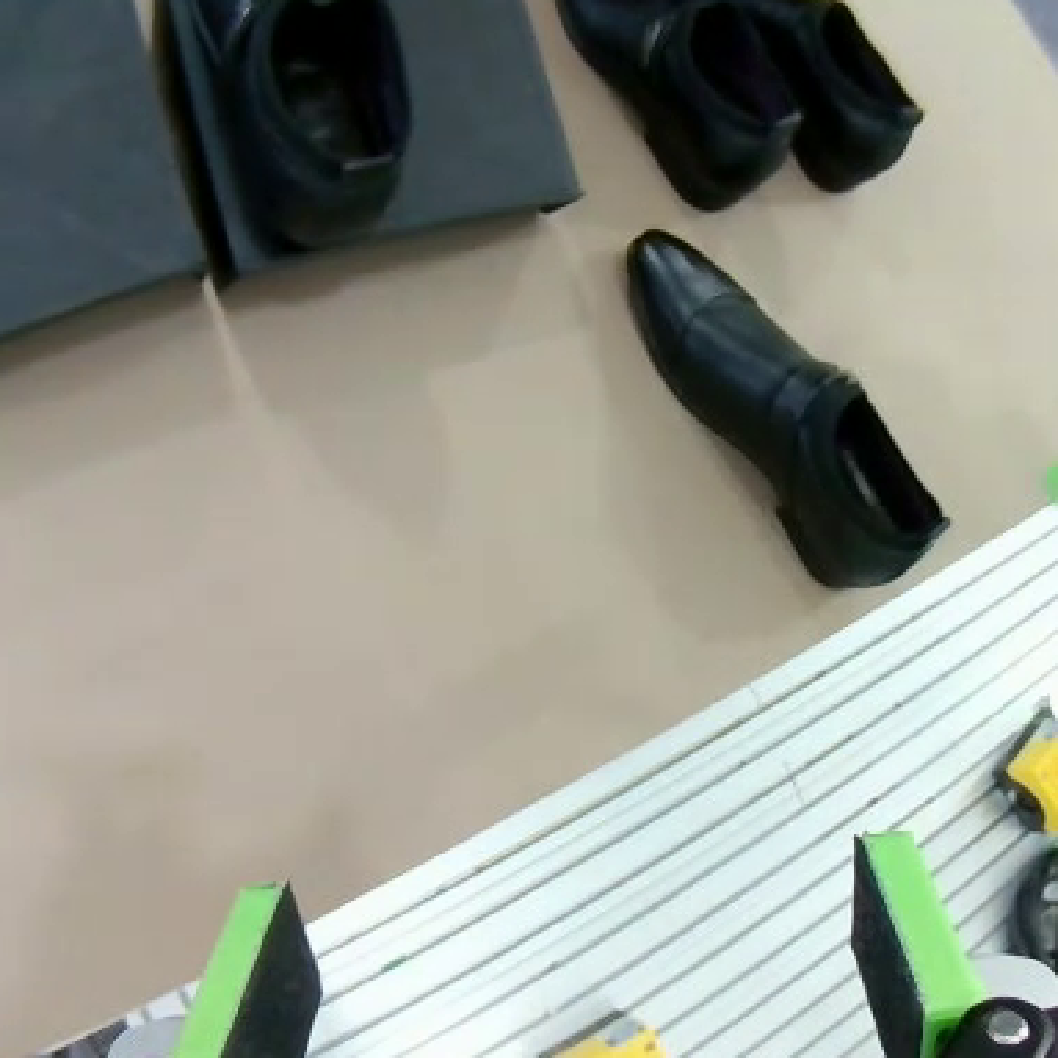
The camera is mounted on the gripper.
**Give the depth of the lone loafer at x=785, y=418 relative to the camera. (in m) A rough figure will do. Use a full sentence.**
Seen from the camera, the lone loafer at x=785, y=418 lies at a depth of 0.58m.

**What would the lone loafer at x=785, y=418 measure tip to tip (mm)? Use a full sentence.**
Based on the photo, the length of the lone loafer at x=785, y=418 is estimated at 269mm.

